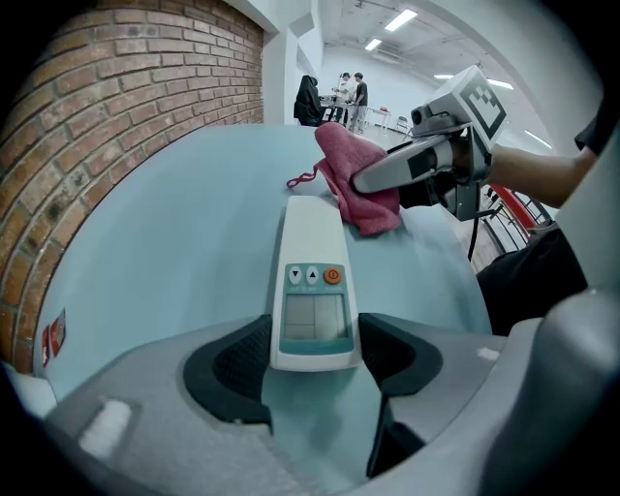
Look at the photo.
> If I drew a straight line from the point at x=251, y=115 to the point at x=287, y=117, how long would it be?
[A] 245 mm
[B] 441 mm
B
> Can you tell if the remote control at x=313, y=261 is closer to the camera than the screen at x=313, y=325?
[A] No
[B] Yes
A
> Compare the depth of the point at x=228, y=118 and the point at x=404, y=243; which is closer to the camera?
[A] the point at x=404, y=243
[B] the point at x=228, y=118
A
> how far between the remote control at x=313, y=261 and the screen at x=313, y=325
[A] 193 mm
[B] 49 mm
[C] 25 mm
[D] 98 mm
B
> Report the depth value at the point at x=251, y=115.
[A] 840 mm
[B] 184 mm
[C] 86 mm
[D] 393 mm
A
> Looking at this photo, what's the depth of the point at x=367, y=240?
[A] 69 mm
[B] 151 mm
B
